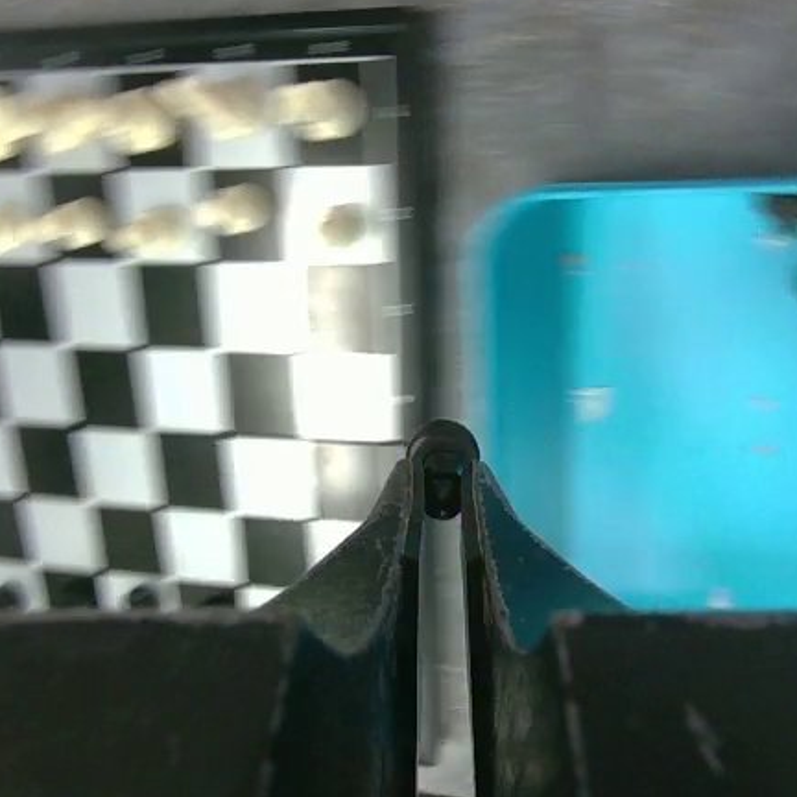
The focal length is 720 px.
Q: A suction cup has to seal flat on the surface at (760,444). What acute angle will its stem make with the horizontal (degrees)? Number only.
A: 90
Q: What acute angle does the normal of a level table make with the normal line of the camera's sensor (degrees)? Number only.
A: 22
